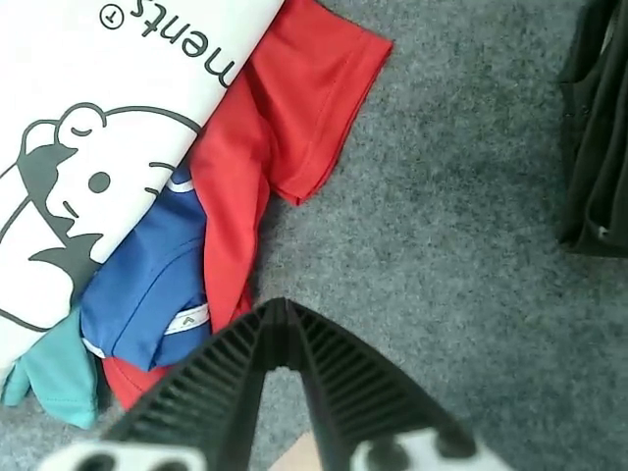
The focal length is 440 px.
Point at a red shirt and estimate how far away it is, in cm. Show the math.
Pixel: (278, 130)
Endpoints: (204, 256), (345, 19)
Span in pixels = sqrt((345 - 204)**2 + (256 - 19)**2) = 276 px
Actual span ~ 14.7 cm
Depth = focal length * actual span / span in pixels = 440 * 14.7 / 276 = 23.4 cm
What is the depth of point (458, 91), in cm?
24.0
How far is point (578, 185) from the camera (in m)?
0.222
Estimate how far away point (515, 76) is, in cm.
23.6
